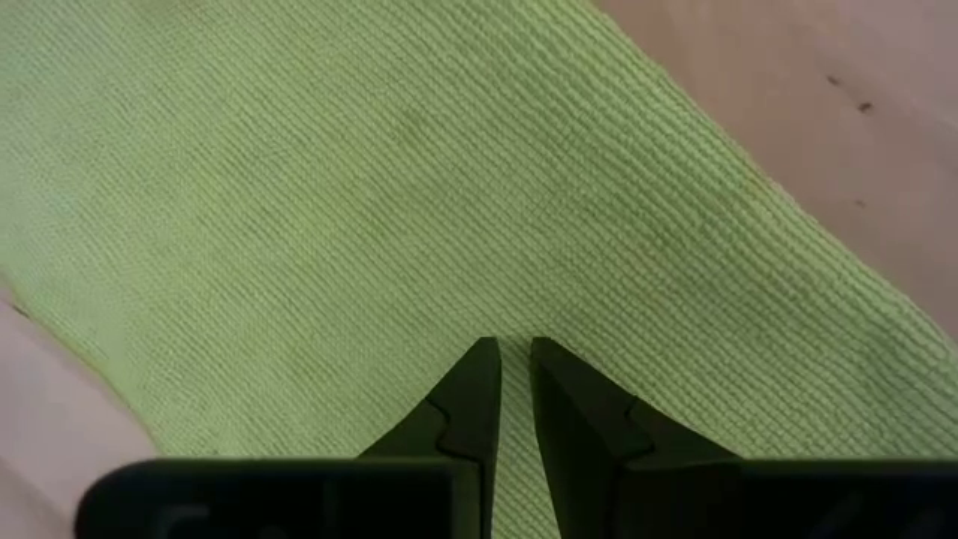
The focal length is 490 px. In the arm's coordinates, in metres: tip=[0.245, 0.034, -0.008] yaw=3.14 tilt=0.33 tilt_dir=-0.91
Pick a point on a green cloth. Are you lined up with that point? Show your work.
Green cloth: at (331, 186)
Spot straight below the gripper: (527, 346)
Gap right in the image: about -0.050 m
Gap up in the image: about 0.040 m
Image right, in the arm's axes = (cos(yaw), sin(yaw)) = (cos(3.14), sin(3.14)) = (-1.000, 0.002)
Image up, in the arm's axes = (-sin(yaw), cos(yaw)) = (-0.002, -1.000)
Move = gap right * image right + gap up * image up = -0.050 * (-1.000, 0.002) + 0.040 * (-0.002, -1.000) = (0.050, -0.040) m
New position = tip + move = (0.245, 0.034) + (0.050, -0.040) = (0.295, -0.006) m
Distance to move = sqrt(0.050^2 + (-0.040)^2) = 0.064 m
Lined up (within 0.02 m)? 0.064 >= 0.02, so no
